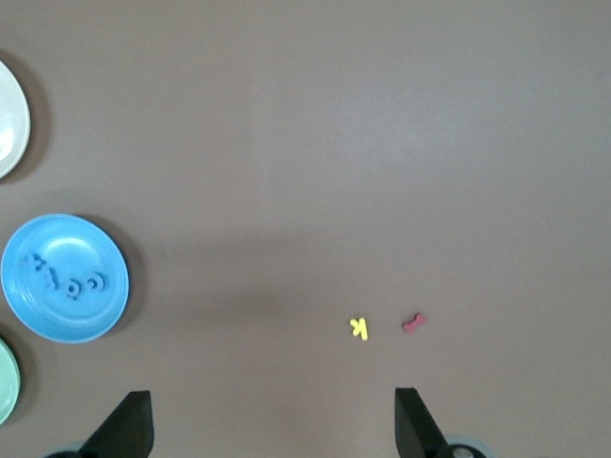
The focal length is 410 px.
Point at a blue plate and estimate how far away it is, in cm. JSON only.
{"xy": [65, 309], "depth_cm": 64.2}
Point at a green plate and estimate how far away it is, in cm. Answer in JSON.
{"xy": [1, 401], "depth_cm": 67.2}
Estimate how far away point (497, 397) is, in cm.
63.7
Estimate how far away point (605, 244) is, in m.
0.59
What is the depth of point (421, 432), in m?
0.12
